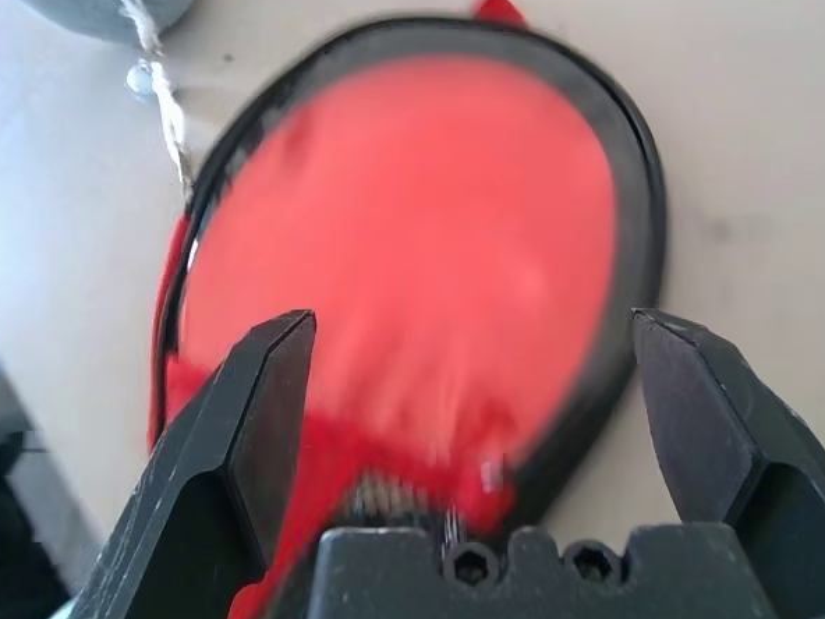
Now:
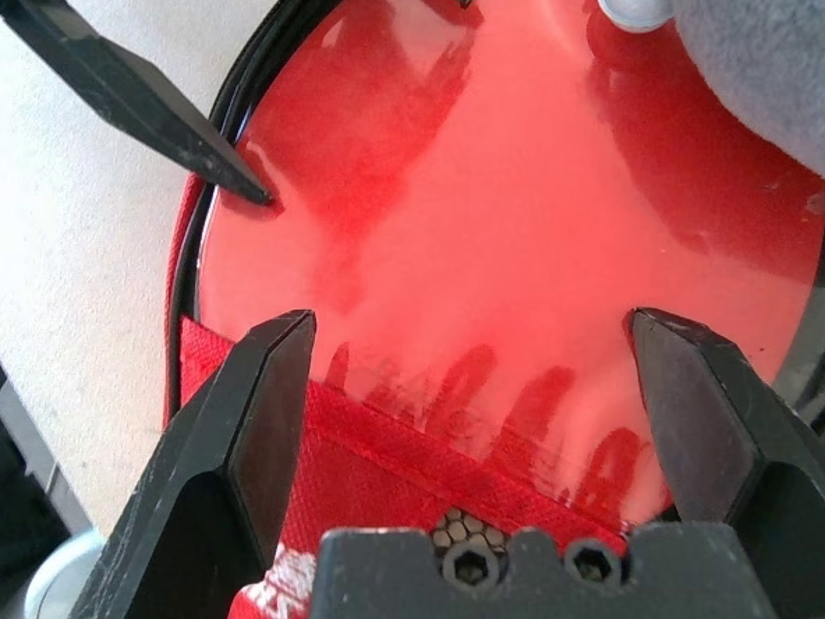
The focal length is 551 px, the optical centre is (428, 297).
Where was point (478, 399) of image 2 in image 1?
[377, 397]
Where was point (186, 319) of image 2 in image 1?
[170, 354]
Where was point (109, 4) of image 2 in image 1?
[123, 136]
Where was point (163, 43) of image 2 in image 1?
[162, 161]
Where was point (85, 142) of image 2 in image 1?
[101, 235]
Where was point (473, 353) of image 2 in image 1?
[374, 365]
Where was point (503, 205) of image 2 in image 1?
[396, 260]
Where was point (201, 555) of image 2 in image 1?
on the gripper
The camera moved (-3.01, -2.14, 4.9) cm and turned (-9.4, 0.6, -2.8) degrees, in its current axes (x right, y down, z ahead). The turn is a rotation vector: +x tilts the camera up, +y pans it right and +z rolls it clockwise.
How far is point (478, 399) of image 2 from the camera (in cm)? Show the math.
In image 1: (377, 397)
Lens distortion: small
Without the rotation = (377, 397) rotated by (9.4, -0.6, 2.8) degrees = (369, 303)
Disparity in x = 369 − 478 = -109 px
Pixels from centre = 369 − 428 = -59 px
Depth = (focal length × move right − pixels from centre × move ahead) / disparity = (551 × (-3.01) − (-59) × 4.9) / (-109) = (-1658.51 − (-289.1)) / (-109) = -1369.41 / (-109) = 12.6 cm
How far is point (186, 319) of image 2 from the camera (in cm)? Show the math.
In image 1: (170, 354)
Lens distortion: small
Without the rotation = (170, 354) rotated by (9.4, -0.6, 2.8) degrees = (163, 251)
Disparity in y = 251 − 319 = -68 px
Pixels from centre = 251 − 297 = -46 px
Depth = (focal length × move down − pixels from centre × move ahead) / disparity = (551 × (-2.14) − (-46) × 4.9) / (-68) = (-1179.14 − (-225.4)) / (-68) = -953.74 / (-68) = 14.0 cm
